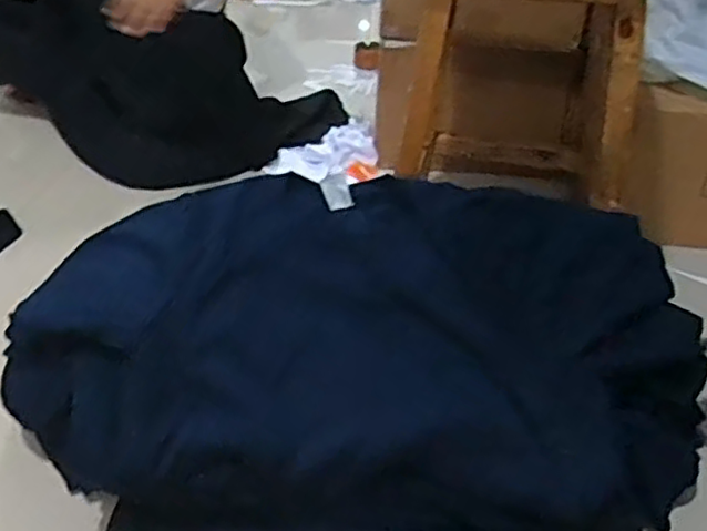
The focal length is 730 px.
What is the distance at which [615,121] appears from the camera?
891mm

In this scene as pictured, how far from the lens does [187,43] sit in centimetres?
141.0

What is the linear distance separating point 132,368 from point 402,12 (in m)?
0.78

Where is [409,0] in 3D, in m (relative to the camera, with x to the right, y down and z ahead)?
(0.093, -0.439, 1.185)

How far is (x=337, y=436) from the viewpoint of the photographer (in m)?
0.75

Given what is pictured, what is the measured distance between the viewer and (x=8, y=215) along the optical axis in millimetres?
1175

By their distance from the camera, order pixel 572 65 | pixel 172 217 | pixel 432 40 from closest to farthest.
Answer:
pixel 172 217 < pixel 432 40 < pixel 572 65

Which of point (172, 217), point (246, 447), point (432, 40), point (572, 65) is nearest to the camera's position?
point (246, 447)

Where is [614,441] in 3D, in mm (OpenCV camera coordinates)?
(263, 176, 772)

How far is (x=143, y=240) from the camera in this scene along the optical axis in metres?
0.81

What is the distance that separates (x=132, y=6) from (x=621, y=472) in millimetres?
1042

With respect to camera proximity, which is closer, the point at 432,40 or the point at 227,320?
the point at 227,320

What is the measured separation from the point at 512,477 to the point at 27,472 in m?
0.51

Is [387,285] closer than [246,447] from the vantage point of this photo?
No

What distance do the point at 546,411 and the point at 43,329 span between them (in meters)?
0.52

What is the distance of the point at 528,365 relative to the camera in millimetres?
781

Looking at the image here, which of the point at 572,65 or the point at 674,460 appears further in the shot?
the point at 572,65

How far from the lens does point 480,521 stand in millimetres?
754

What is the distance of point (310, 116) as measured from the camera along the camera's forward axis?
59.95 inches

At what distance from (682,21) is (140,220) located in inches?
33.48

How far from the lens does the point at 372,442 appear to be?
754 mm

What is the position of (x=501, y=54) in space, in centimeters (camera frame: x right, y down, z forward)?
(24.1, -34.4, 117.8)

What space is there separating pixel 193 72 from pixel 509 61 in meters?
0.64
